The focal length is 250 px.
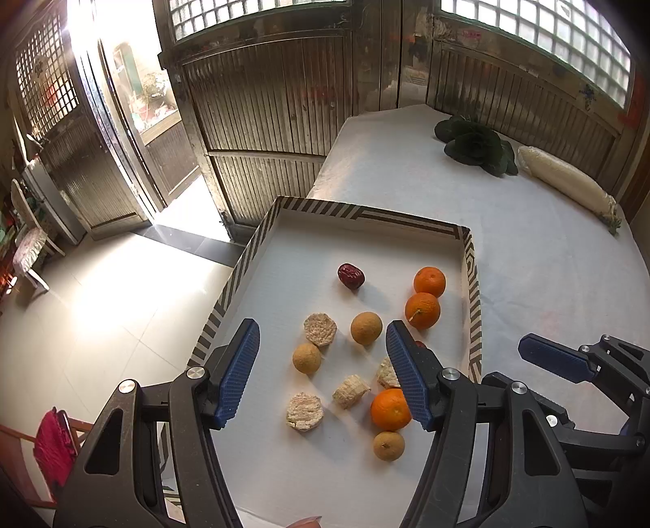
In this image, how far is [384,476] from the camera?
0.455 ft

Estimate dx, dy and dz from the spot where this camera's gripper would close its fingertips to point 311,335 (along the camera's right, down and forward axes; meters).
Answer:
(-0.008, 0.023, 0.070)

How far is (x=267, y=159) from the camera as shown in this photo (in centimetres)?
86.4

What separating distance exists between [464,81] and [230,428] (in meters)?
0.78

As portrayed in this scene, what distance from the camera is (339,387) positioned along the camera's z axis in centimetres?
17.1

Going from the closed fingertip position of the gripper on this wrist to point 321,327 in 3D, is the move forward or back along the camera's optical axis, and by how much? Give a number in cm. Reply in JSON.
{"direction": "forward", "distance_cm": 7.1}

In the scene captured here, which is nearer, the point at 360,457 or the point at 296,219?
the point at 360,457

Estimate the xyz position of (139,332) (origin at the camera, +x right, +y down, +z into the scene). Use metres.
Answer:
(-0.971, 0.356, 1.043)

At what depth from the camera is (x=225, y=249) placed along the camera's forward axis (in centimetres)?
135.8

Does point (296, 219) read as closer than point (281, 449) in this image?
No

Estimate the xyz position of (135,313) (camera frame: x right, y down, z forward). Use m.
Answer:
(-1.059, 0.272, 1.111)

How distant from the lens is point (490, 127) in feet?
1.58

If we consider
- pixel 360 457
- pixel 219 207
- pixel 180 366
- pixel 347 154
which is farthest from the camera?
pixel 219 207

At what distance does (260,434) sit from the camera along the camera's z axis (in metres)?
0.17

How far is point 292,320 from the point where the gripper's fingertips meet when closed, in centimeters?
10.1

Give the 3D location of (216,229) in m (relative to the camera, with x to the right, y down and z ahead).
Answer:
(-0.654, -0.222, 1.452)

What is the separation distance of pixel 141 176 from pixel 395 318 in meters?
1.85

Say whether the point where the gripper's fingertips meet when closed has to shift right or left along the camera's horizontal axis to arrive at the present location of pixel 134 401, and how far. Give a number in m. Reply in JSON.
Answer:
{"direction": "left", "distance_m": 0.060}

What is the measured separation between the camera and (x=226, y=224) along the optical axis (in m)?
1.29

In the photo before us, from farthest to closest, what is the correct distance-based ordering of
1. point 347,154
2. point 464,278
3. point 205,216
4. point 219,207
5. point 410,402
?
point 205,216, point 219,207, point 347,154, point 464,278, point 410,402

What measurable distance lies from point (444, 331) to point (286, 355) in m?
0.15

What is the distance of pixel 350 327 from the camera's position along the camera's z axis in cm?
20.5

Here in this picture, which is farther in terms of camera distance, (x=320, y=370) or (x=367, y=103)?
(x=367, y=103)

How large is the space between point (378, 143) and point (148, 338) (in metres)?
1.31

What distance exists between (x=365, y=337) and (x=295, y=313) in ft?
0.23

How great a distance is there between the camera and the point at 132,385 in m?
0.06

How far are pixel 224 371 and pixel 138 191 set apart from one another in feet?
6.11
